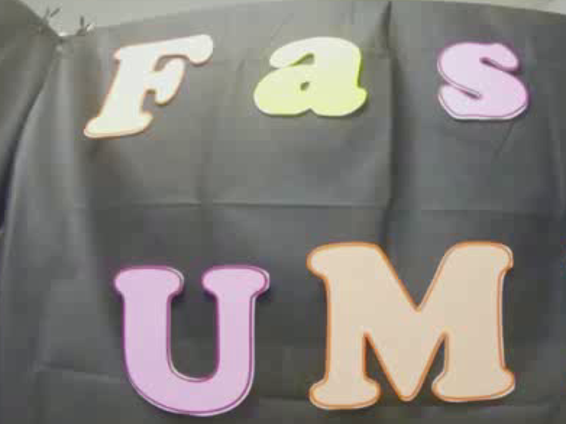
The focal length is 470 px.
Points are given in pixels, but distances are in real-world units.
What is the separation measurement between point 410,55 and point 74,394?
105.2 cm

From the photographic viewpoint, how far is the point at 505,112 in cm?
87.4

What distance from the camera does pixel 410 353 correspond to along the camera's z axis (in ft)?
2.407

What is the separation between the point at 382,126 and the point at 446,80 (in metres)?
0.194

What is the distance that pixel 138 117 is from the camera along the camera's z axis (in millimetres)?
1019

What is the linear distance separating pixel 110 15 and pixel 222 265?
1645 mm

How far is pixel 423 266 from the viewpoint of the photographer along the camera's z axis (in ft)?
2.582

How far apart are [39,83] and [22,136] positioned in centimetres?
20.4

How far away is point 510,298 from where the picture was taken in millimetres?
737

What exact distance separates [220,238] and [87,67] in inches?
26.85

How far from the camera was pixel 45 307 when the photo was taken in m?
0.876

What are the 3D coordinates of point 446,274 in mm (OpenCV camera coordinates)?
(278, 118, 770)

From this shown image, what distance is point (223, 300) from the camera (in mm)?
817

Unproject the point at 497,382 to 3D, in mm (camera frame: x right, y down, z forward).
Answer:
(357, 324, 688)

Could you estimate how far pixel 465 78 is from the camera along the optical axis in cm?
91.8

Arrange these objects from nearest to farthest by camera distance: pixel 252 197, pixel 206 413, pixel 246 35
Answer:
pixel 206 413 < pixel 252 197 < pixel 246 35

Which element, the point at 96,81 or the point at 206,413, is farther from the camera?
the point at 96,81

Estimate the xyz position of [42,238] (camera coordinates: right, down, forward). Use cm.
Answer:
(-52.2, 4.3, 93.5)

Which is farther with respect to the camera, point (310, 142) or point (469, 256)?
point (310, 142)

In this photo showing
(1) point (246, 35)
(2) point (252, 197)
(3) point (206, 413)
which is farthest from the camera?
(1) point (246, 35)

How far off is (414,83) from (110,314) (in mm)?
799

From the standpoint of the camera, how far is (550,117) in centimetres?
85.0

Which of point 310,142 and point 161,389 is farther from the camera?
point 310,142
